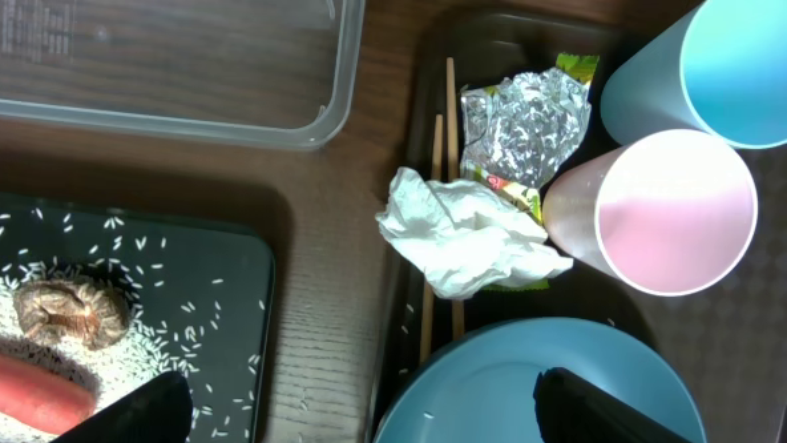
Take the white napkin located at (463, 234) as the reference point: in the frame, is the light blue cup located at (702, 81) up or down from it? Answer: up
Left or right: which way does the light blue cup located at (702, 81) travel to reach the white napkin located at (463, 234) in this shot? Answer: left
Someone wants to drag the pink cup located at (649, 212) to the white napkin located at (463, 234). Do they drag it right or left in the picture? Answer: left
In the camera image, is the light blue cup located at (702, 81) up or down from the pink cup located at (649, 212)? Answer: up
